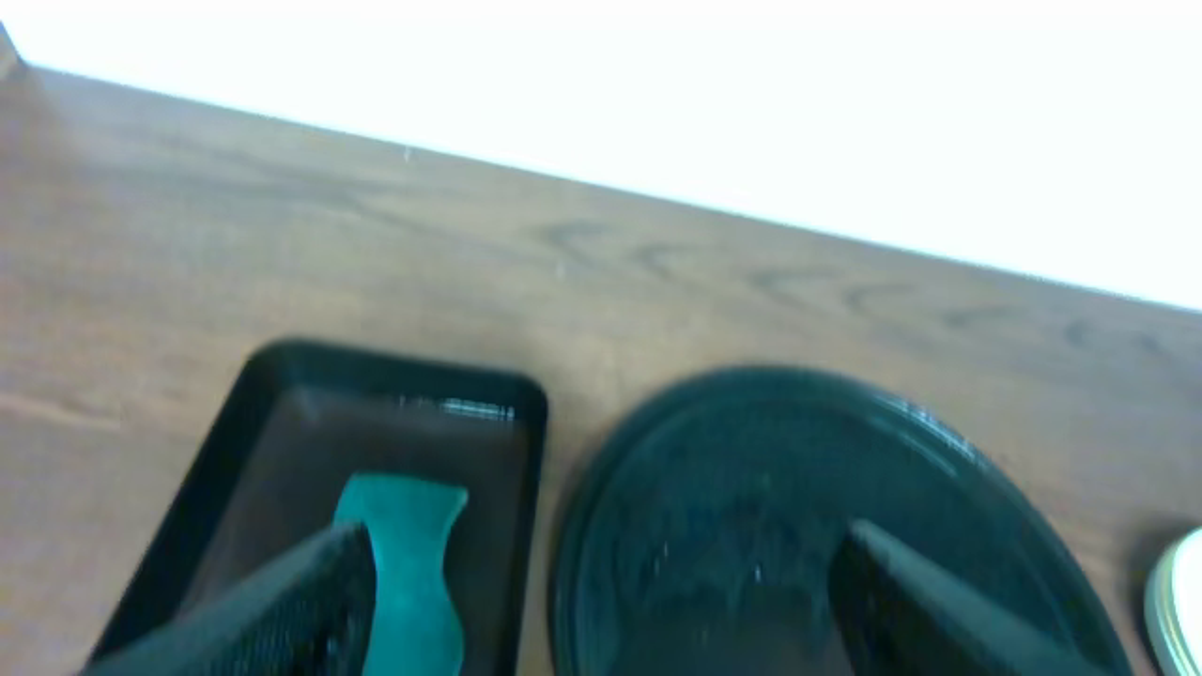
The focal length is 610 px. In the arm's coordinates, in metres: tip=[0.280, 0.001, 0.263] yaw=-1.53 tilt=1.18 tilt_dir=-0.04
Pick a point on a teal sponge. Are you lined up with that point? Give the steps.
Teal sponge: at (406, 562)
Spot straight below the gripper: below the image
Gap right in the image ~ -0.058 m
Gap up in the image ~ 0.084 m
Image right, in the arm's axes = (cos(yaw), sin(yaw)) = (cos(-1.53), sin(-1.53)) = (0.041, -0.999)
Image up, in the arm's axes = (-sin(yaw), cos(yaw)) = (0.999, 0.041)
Move = gap right * image right + gap up * image up = -0.058 * (0.041, -0.999) + 0.084 * (0.999, 0.041) = (0.082, 0.061) m
New position = tip + move = (0.280, 0.001) + (0.082, 0.061) = (0.362, 0.062) m
Distance to move = sqrt(0.082**2 + 0.061**2) = 0.102 m
Lined up (within 0.02 m)? 0.102 >= 0.02, so no
